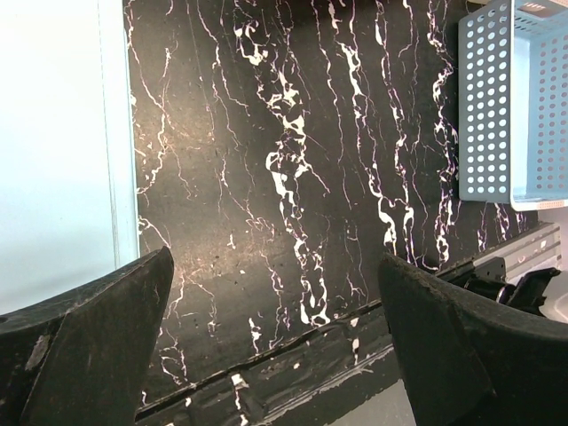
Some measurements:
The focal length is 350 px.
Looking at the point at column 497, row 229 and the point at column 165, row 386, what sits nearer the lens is the point at column 165, row 386.
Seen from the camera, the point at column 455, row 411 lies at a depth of 8.4 centimeters.
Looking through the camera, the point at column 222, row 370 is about 36.5 centimeters away.
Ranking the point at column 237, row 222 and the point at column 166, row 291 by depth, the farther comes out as the point at column 237, row 222.
